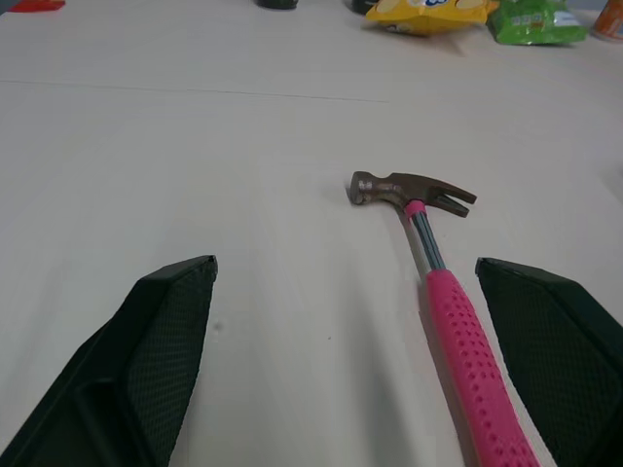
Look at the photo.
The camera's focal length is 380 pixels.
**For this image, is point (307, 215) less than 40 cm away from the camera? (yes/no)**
yes

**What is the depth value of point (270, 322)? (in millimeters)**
159 mm

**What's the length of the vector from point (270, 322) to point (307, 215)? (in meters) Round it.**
0.07 m

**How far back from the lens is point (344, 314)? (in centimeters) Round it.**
17 cm

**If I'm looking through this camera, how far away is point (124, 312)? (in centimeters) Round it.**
7 cm

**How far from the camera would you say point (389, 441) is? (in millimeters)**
136 mm

